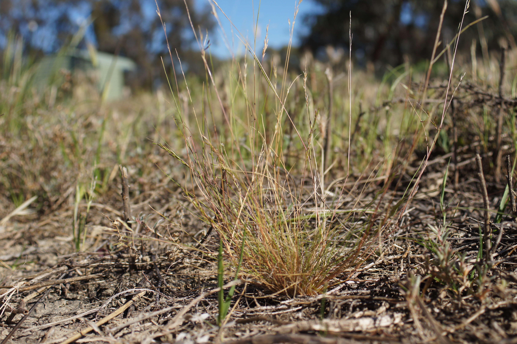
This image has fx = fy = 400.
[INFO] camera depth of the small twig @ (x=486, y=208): 13.6 inches
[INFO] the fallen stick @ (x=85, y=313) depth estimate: 15.1 inches
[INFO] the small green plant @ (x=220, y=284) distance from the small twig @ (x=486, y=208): 9.3 inches
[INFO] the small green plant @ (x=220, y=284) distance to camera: 12.3 inches
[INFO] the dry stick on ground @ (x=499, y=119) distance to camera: 19.5 inches
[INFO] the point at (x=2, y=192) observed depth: 26.2 inches
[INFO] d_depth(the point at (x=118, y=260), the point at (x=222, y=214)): 2.7 inches
